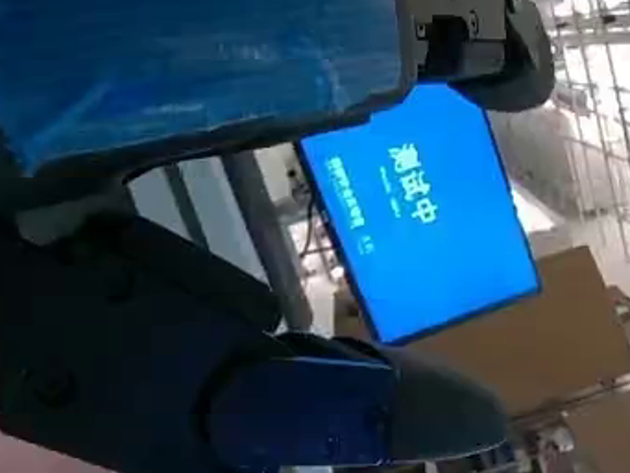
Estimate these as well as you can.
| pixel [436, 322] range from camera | 1.37m. |
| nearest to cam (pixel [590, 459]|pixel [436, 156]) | Pixel [436, 156]. |
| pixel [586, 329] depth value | 3.93m. |
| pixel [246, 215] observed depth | 1.23m. |
